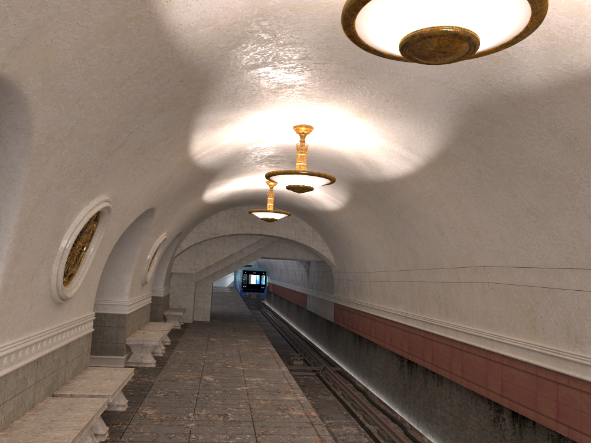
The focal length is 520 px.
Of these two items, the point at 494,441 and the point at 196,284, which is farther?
the point at 196,284

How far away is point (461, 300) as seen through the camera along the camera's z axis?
8.38 meters

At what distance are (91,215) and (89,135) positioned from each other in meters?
1.38

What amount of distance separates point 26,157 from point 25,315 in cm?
176

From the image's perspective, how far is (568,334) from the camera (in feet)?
19.1

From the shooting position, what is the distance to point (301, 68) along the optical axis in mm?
5256

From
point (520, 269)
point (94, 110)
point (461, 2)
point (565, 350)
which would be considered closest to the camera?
point (461, 2)

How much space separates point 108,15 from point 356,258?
11771 millimetres

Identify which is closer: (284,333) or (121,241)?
(121,241)

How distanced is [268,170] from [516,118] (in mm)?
6464

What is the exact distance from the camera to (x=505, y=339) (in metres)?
7.08

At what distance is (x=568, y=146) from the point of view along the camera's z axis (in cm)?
476

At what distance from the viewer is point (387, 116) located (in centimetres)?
641

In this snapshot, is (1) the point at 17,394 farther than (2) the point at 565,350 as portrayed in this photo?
No

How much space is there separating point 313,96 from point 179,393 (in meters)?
4.89

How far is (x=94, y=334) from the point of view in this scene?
9.71m

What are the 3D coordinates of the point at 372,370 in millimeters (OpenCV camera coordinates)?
(1976, 3814, 13357)

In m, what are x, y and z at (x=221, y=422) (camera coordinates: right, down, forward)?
(-0.93, 2.53, 6.58)

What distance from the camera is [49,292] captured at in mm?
5192

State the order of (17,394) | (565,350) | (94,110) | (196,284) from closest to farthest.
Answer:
(94,110) → (17,394) → (565,350) → (196,284)

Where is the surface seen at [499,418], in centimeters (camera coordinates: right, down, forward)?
(286, 276, 732)

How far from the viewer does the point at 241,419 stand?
6760 millimetres

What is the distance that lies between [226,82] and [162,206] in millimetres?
4420
